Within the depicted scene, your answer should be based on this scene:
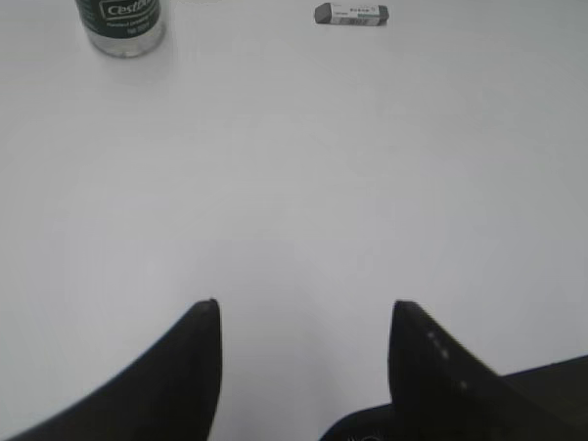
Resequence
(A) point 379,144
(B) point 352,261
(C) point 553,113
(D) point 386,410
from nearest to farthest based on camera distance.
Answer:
(D) point 386,410, (B) point 352,261, (A) point 379,144, (C) point 553,113

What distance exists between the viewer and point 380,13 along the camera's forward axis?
424mm

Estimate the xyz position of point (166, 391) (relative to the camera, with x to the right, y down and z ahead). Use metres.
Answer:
(-0.021, 0.028, 0.080)

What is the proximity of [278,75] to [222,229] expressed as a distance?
141 mm

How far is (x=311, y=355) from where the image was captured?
328 mm

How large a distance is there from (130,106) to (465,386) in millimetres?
341

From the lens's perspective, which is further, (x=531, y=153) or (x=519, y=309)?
(x=531, y=153)

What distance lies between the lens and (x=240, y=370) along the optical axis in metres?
0.32

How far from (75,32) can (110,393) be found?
14.64 inches

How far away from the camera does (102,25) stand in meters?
0.34

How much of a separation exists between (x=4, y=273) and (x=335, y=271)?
8.57 inches

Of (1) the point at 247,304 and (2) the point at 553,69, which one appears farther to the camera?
(2) the point at 553,69

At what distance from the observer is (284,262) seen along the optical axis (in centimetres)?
34.6

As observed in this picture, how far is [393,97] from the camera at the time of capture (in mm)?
410

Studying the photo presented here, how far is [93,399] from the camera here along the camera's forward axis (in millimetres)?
77

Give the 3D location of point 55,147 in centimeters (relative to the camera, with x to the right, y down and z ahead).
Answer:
(-16.9, -5.2, 34.3)

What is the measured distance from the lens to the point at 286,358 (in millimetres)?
325

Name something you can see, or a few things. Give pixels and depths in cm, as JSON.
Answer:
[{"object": "eraser", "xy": [352, 13], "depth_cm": 41.9}]
